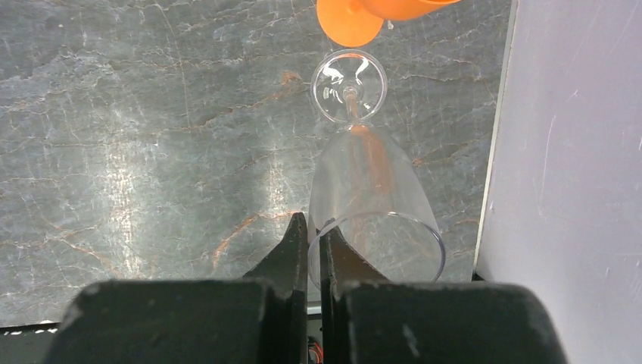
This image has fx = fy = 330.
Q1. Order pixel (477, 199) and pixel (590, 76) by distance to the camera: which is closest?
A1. pixel (590, 76)

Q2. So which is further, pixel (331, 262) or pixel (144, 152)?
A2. pixel (144, 152)

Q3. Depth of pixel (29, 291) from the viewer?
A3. 0.336m

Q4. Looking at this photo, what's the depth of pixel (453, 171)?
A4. 0.410m

